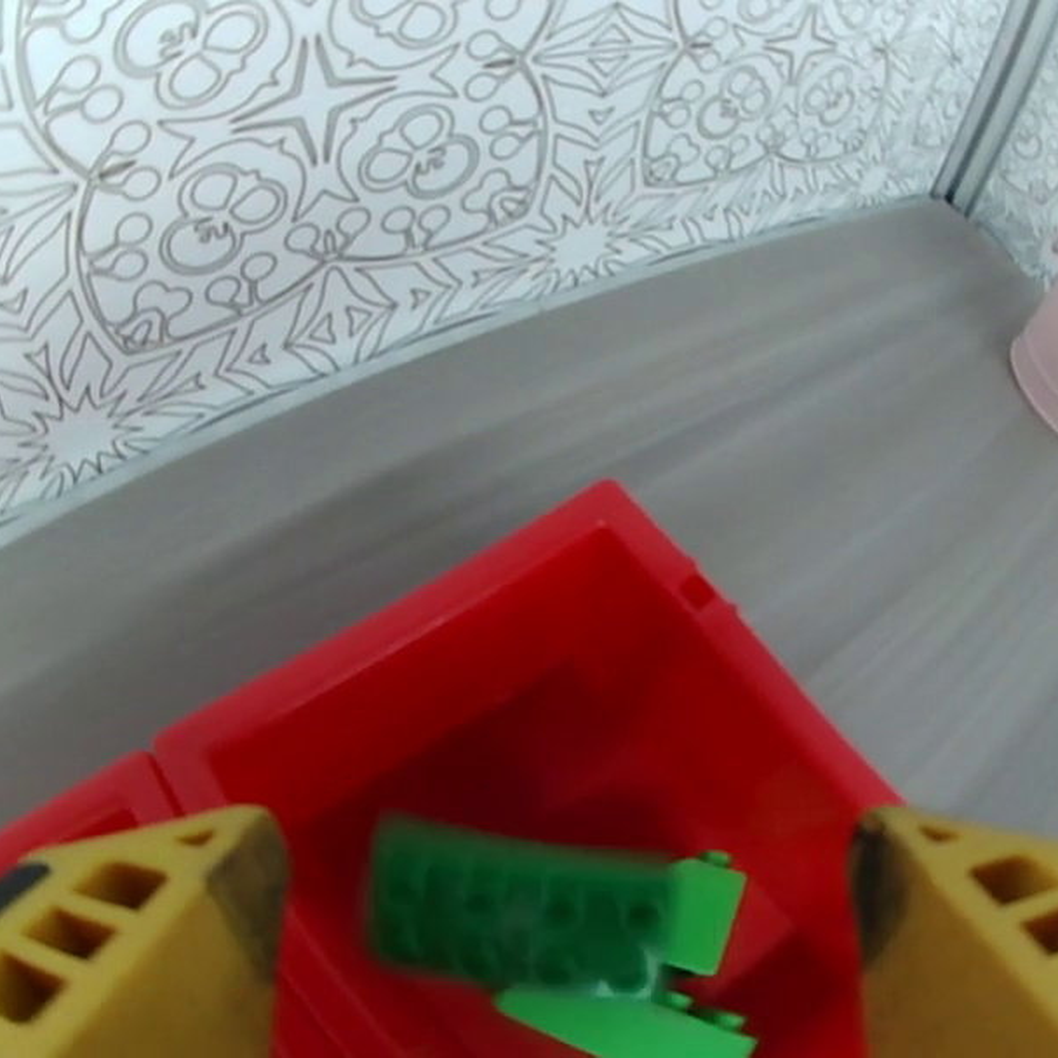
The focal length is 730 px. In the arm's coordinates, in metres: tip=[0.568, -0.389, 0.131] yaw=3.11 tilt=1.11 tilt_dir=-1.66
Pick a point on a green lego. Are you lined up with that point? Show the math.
Green lego: at (709, 890)
Spot straight below the gripper: (522, 906)
Offset right in the picture ≈ 0.046 m
Offset up in the picture ≈ 0.003 m
Picture right, in the arm's axes = (cos(yaw), sin(yaw)) = (cos(3.11), sin(3.11)) = (-1.000, 0.032)
Picture up, in the arm's axes = (-sin(yaw), cos(yaw)) = (-0.032, -1.000)
Move = offset right × picture right + offset up × picture up = 0.046 × (-1.000, 0.032) + 0.003 × (-0.032, -1.000) = (-0.046, -0.002) m
Target = tip + move = (0.568, -0.389) + (-0.046, -0.002) = (0.522, -0.391) m
Length of the move = √((-0.046)² + (-0.002)²) = 0.046 m
Lined up (within 0.02 m)? 0.046 ≥ 0.02, so no
